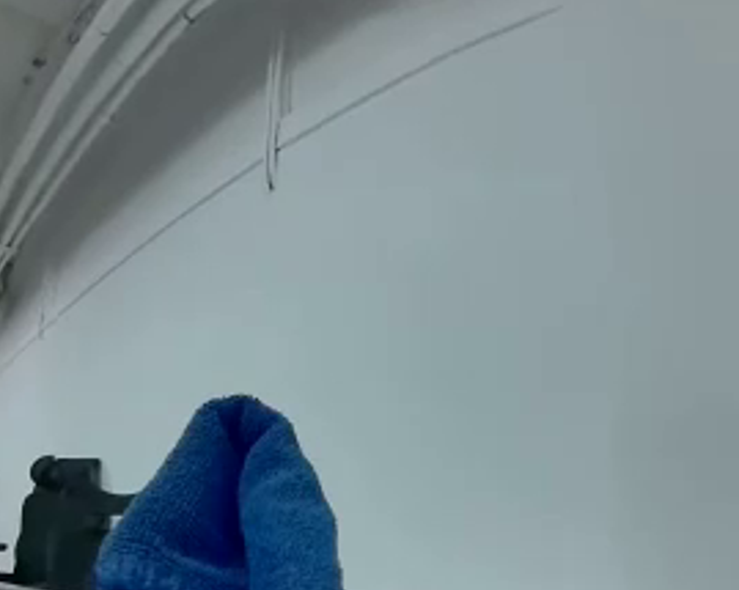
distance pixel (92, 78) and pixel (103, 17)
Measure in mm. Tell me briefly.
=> The segment joining pixel (92, 78) and pixel (103, 17) has a length of 329 millimeters.
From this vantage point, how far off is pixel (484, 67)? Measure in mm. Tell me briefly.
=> Pixel (484, 67) has a depth from the camera of 946 millimeters.
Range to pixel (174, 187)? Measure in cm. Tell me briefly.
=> The distance between the lens and pixel (174, 187) is 156 centimeters.
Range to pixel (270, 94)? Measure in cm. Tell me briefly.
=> From where the picture was taken, pixel (270, 94) is about 137 centimeters away.
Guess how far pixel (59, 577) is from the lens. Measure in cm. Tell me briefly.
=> Pixel (59, 577) sits 82 centimeters from the camera.
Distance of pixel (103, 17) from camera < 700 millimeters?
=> No.
